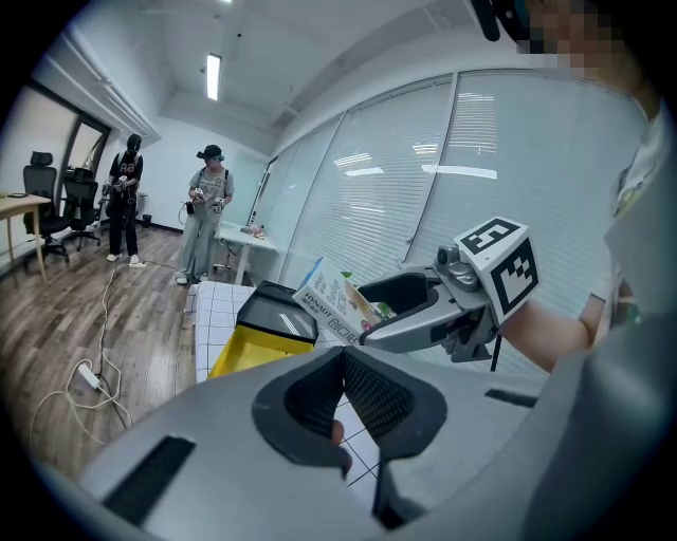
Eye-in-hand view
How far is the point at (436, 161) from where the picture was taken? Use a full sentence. The point at (436, 161) has a depth from the camera of 0.590 meters.
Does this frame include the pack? yes
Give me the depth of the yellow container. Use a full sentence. The yellow container is at a depth of 0.358 meters.
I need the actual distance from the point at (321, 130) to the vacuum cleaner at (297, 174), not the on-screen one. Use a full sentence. I'd need a view that shows the vacuum cleaner, and this one doesn't.
